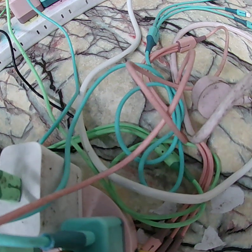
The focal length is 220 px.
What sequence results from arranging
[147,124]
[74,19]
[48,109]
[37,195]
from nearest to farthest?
[37,195], [147,124], [48,109], [74,19]

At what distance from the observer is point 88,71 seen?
23.3 centimetres

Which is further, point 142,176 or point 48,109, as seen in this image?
point 48,109

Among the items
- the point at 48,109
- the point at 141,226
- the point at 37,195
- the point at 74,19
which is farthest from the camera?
the point at 74,19

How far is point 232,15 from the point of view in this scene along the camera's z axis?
233mm

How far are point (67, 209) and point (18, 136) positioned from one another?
14.3 centimetres

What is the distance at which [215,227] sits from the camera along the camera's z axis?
14.6cm

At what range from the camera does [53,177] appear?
107mm

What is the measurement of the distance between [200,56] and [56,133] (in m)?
0.173

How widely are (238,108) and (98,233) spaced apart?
166 millimetres

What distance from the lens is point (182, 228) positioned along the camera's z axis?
0.149m

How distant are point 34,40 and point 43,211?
261mm

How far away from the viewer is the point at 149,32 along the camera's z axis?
0.209 m

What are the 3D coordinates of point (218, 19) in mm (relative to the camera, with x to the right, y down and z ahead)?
(125, -140, 234)

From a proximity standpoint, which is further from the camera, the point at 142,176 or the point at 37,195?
the point at 142,176

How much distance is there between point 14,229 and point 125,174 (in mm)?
105

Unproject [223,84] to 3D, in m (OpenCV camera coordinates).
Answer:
(0.079, -0.034, 0.156)

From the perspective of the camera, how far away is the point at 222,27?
215mm

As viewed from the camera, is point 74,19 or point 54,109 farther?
point 74,19

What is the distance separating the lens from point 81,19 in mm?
279

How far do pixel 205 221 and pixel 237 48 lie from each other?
188mm

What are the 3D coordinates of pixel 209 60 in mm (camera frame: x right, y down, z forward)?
(90, -70, 209)

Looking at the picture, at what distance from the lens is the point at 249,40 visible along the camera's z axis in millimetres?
208
